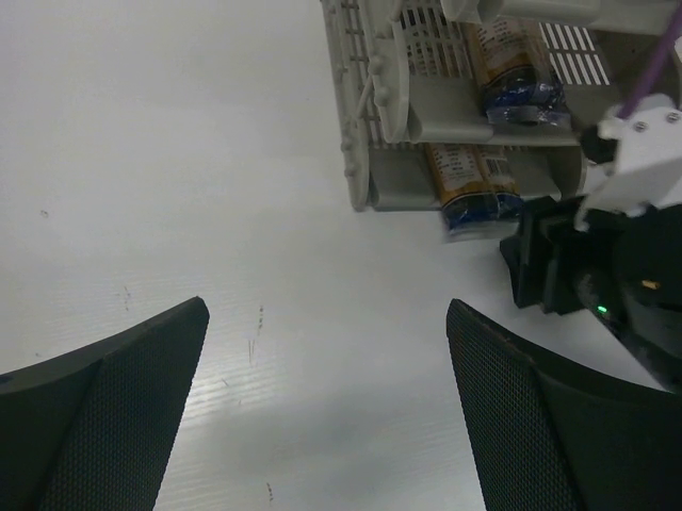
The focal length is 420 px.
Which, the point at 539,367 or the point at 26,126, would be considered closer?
the point at 539,367

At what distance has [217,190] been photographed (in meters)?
0.37

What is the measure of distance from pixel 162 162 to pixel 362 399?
0.884ft

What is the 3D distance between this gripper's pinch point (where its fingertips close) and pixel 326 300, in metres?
0.21

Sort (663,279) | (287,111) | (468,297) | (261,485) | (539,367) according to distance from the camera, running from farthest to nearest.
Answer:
(287,111), (468,297), (261,485), (663,279), (539,367)

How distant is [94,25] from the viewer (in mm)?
411

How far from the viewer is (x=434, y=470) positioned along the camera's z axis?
1.077 ft

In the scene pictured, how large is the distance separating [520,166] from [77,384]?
450 millimetres

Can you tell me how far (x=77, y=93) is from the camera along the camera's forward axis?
0.38 meters

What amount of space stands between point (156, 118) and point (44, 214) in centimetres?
12.7

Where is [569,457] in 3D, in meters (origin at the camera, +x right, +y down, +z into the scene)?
(0.037, 0.032, 0.068)

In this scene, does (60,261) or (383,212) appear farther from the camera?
(383,212)

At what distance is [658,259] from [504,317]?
20.8cm

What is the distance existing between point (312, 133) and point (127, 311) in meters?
0.23

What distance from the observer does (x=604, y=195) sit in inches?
9.55

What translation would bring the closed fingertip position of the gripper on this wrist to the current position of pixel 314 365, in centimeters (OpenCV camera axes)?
(-1.5, 6.9, 18.8)

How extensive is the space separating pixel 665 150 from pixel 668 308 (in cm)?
8.6

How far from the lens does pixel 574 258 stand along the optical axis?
28.3cm

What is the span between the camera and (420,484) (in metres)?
0.32

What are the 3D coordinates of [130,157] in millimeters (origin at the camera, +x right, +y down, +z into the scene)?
(-186, -91, 368)

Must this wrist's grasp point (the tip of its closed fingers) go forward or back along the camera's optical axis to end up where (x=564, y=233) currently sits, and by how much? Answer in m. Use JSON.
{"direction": "forward", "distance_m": 0.128}

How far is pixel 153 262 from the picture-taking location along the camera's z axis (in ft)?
1.12

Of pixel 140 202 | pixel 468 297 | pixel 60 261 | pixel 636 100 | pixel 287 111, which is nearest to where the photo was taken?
pixel 636 100

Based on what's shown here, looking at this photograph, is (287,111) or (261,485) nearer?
(261,485)

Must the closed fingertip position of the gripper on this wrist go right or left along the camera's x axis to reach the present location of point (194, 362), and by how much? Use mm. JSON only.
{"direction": "left", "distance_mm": 42}

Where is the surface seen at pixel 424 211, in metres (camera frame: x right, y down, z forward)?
(0.081, -0.047, 0.408)

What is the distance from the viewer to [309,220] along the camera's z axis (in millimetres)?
381
